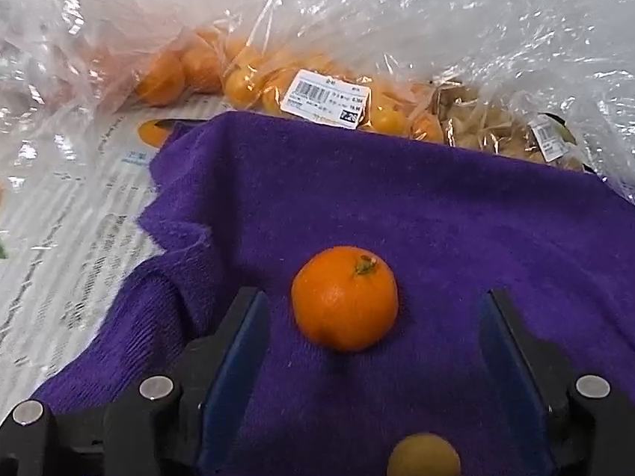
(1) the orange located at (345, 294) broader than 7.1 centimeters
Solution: No
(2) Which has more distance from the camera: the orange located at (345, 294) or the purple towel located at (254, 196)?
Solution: purple towel
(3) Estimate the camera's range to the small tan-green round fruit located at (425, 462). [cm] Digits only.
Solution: 12.6
